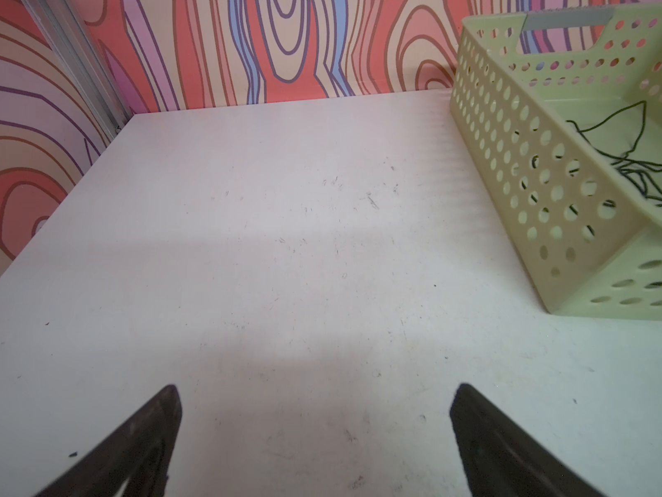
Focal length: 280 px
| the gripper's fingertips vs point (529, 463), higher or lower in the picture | higher |
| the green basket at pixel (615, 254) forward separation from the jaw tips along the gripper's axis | 4.4cm |
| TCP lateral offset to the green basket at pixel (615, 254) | 13.3cm right |
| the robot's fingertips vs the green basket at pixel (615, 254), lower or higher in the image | lower |
